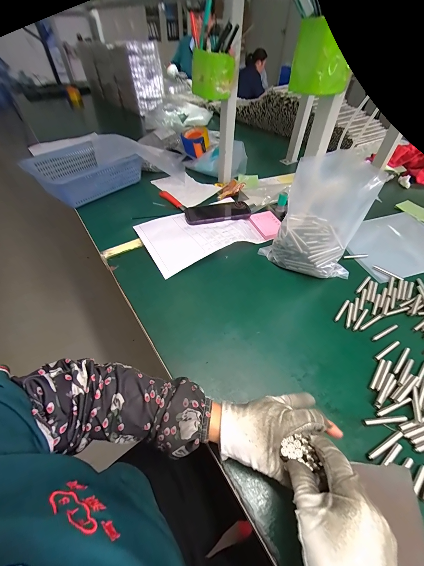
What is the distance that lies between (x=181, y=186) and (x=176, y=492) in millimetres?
777

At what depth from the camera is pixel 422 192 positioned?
2.618ft

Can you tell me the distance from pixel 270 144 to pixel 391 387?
48.35 inches

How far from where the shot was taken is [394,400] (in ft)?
1.087

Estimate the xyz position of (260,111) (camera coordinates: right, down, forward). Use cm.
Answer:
(25.0, -88.9, 123.3)

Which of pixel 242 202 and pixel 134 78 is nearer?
pixel 242 202

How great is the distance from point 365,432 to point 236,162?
788 millimetres

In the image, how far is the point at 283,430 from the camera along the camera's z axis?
255mm

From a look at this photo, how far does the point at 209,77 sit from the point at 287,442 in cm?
71.9

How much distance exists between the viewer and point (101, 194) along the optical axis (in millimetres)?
729

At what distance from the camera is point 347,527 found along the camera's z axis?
177 mm

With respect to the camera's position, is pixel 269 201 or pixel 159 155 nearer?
pixel 269 201

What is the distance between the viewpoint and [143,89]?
158.9cm

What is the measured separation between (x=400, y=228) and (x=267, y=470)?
653 mm

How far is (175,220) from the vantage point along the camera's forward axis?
2.097ft

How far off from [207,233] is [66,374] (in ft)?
1.337

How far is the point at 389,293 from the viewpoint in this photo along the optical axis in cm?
47.1

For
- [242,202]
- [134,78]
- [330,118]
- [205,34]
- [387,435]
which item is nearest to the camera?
[387,435]

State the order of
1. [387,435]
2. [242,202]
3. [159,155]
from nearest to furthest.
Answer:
[387,435] → [242,202] → [159,155]

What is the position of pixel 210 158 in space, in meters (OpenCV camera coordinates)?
(-0.004, -0.405, 0.776)

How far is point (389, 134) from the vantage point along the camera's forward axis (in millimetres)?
638

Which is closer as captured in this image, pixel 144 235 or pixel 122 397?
pixel 122 397

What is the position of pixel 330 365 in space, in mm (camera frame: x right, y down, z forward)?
(183, 128, 369)
